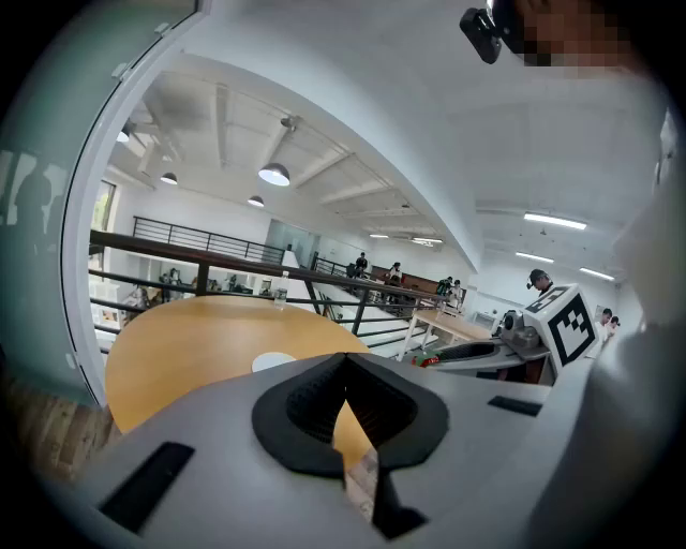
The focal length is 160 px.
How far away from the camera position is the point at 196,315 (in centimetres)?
54.2

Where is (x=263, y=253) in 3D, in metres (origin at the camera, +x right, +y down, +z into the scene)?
(-3.327, -0.824, 6.111)

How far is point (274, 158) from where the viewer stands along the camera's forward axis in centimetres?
416.9

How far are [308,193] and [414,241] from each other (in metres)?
4.93

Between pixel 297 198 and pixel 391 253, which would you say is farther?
pixel 391 253

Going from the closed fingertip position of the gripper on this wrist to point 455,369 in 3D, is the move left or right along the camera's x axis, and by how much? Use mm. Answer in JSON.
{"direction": "right", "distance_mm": 106}

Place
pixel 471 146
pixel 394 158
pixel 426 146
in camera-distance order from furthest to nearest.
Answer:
pixel 471 146
pixel 426 146
pixel 394 158

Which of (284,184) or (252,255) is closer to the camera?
(284,184)

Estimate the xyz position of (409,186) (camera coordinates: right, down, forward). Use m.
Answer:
(0.759, -1.034, 1.691)

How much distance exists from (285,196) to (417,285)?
6.34m

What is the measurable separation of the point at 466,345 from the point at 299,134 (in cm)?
467.3

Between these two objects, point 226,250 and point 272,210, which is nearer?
point 226,250

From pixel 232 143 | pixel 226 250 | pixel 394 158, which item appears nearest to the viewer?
pixel 394 158

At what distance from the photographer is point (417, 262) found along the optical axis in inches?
249.20

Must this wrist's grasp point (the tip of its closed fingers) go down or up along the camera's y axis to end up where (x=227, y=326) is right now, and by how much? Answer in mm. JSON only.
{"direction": "down", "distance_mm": 167}

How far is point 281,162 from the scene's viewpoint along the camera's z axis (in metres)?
4.39

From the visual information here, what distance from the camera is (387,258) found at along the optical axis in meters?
7.10

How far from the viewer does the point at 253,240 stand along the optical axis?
576.8 cm

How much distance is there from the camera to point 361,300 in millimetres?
1630

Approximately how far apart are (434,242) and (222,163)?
8491 millimetres

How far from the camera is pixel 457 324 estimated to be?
182.2 centimetres

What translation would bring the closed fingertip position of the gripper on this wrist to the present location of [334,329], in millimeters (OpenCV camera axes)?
(-66, 262, 773)

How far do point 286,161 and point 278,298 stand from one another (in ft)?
17.15

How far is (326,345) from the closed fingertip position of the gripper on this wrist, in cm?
64.8

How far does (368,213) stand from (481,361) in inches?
258.56

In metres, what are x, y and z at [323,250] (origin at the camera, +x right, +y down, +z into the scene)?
(-1.058, -1.127, 7.627)

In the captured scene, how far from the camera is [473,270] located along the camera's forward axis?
473.8 cm
